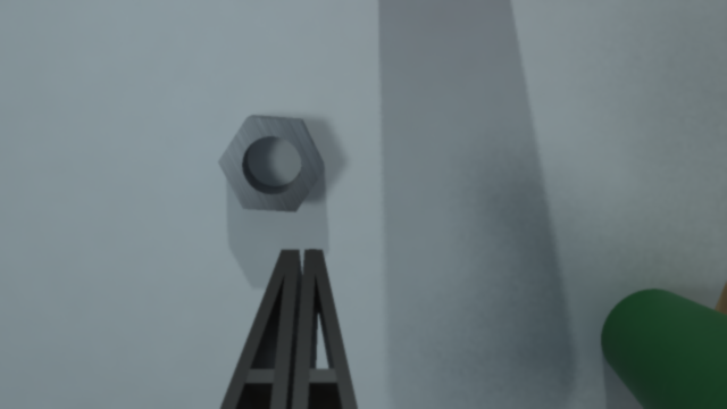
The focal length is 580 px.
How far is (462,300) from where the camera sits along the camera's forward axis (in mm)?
282

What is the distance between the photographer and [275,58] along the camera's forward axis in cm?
25.2

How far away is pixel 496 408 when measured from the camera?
0.30 metres

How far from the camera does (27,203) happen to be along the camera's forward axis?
25.5cm

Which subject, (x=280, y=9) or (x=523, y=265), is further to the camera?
(x=523, y=265)

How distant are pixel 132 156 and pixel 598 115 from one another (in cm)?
21.3

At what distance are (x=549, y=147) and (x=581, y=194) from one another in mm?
29

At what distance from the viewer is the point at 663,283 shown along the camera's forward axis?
29.0 centimetres

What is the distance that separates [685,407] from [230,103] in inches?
8.62

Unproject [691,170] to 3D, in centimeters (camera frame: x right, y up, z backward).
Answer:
(15.8, 1.6, -27.8)

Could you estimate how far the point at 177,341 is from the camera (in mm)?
274

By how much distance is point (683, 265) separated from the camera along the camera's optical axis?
28.8 centimetres

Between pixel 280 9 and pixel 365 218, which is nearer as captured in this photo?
pixel 280 9

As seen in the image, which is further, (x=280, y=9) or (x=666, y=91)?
(x=666, y=91)

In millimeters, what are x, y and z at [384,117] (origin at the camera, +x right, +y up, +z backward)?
(10, 39, -261)

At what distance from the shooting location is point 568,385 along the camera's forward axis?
297 millimetres

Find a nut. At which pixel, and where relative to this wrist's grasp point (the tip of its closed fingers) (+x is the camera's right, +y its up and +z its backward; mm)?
(261, 191), offset (-31, 19, -122)

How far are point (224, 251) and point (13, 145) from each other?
0.10 meters

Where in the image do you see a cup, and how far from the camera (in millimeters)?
[668,350], 238 millimeters
